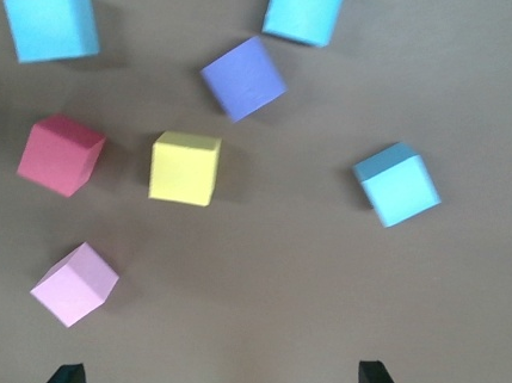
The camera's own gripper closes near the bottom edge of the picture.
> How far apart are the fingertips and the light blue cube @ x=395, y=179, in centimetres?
36.0 cm.
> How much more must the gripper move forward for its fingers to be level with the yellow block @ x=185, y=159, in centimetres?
Close to 32.0 cm.
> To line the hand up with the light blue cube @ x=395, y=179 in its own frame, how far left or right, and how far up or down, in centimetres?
Move the gripper 16.0 cm right and 4.7 cm up.
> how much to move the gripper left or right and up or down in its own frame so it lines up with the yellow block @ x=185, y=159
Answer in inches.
Aligning the claw with the yellow block @ x=185, y=159 in the tool frame takes 2.2 in left and 2.7 in up.
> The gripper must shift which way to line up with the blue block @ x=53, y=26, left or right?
Hmm, left.
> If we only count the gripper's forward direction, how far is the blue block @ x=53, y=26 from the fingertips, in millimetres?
That'd be 294 mm.
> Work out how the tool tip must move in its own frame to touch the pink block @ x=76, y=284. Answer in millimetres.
The fingertips will meet the pink block @ x=76, y=284 after a gripper-frame move of 186 mm left, 74 mm down and 353 mm forward.
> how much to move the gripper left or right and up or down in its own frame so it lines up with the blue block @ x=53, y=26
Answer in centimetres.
The alignment correction needed for the blue block @ x=53, y=26 in gripper coordinates is 17.5 cm left and 19.3 cm up.
